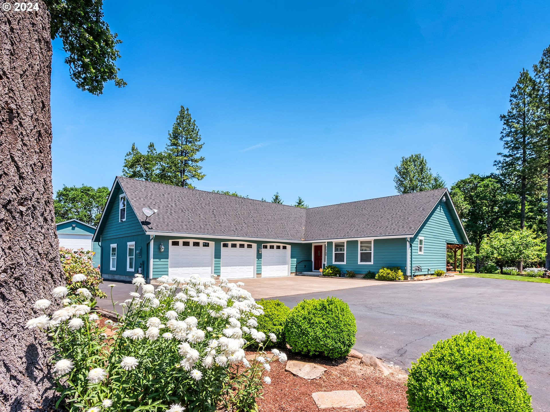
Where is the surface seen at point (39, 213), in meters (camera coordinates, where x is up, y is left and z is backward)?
(-0.06, 2.08, -2.74)

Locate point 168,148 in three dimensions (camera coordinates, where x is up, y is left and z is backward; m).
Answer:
(6.93, 12.91, -37.56)

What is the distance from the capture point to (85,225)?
97.1 ft

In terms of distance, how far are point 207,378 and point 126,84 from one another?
428 inches

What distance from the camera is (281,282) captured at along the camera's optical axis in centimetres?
1767

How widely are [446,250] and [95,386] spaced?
26.0 m

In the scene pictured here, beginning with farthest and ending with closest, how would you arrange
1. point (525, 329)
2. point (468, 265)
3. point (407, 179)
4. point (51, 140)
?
point (407, 179) → point (468, 265) → point (525, 329) → point (51, 140)

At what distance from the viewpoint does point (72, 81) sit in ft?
31.7

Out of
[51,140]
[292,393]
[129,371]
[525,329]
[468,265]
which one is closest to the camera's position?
[129,371]

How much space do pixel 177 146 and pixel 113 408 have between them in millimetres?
37907

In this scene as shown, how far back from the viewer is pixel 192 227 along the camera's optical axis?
704 inches

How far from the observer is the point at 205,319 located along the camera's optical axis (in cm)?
304

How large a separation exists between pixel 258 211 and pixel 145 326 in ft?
70.4

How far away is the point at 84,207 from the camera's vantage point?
5503 centimetres

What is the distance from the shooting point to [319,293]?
1246cm

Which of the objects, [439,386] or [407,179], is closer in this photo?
[439,386]

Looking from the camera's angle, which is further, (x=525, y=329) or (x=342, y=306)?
(x=525, y=329)

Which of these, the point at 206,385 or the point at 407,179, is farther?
the point at 407,179

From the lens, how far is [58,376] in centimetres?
248

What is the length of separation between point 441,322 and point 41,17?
29.6 feet

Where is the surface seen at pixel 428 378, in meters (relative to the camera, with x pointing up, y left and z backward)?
(-1.39, -1.23, -2.48)

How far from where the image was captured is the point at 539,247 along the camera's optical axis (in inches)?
1013

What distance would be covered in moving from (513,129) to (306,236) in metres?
25.1
